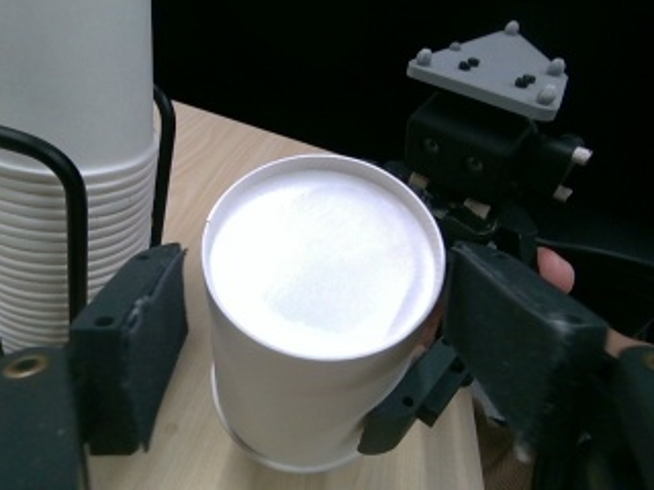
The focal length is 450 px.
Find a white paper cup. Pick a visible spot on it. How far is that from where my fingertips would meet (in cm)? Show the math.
Where the fingertips would meet: at (312, 275), depth ≈ 11.4 cm
White paper cup: at (323, 260), depth ≈ 10.0 cm
Forward = object depth - fingertip depth = 10.0 - 11.4 = -1.4 cm
Right of the fingertips ≈ 0.2 cm
Down from the fingertips ≈ -0.4 cm
Total distance = sqrt(forward^2 + right^2 + down^2) = sqrt((-1.4)^2 + 0.2^2 + (-0.4)^2) = 1.5 cm
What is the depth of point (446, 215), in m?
0.182
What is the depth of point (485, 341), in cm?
8.2
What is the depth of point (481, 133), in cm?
16.2
